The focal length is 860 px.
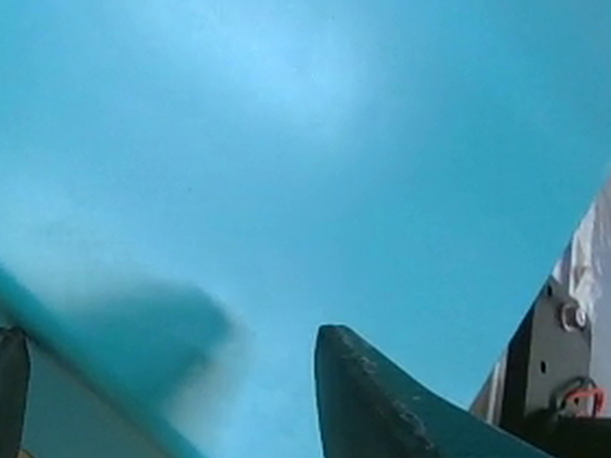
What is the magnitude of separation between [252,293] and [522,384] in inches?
10.51

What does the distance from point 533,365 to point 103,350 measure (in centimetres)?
30.4

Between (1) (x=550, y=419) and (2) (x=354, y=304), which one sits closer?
(2) (x=354, y=304)

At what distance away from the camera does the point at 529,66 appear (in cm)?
23.2

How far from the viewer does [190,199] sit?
0.16 m

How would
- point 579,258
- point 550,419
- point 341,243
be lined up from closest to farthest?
point 341,243, point 550,419, point 579,258

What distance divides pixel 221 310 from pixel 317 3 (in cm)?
7.0

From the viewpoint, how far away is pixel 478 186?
0.21 m

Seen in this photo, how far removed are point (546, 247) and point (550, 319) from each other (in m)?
0.21

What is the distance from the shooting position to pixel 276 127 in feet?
0.56

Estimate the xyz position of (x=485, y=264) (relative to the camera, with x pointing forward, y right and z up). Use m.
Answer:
(0.213, 0.042, -0.009)

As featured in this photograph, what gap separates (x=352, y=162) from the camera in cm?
18.6

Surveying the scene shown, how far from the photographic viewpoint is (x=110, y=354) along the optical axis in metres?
0.14

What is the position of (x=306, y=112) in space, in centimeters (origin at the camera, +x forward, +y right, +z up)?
(17.8, 0.0, 2.4)

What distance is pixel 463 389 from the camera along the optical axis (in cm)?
20.2

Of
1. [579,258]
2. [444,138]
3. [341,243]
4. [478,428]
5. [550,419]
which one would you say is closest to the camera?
[478,428]

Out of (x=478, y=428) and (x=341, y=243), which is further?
(x=341, y=243)

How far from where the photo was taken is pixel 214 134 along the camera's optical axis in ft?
0.53

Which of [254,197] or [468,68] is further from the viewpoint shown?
[468,68]

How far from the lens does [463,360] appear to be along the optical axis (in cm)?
20.4

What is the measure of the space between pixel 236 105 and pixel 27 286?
2.22 inches

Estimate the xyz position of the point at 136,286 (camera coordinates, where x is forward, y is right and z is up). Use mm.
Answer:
(147, -30, -10)

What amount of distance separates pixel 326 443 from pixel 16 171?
0.221ft
